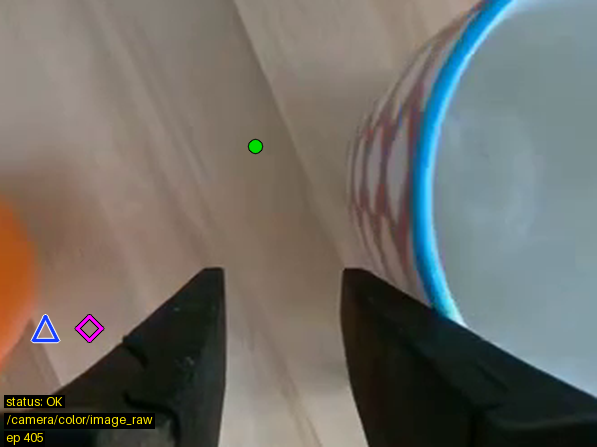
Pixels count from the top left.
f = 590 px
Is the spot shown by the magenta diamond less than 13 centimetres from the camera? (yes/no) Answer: no
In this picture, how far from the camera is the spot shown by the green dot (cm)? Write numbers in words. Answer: twenty-three centimetres
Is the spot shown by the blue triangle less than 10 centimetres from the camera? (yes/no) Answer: no
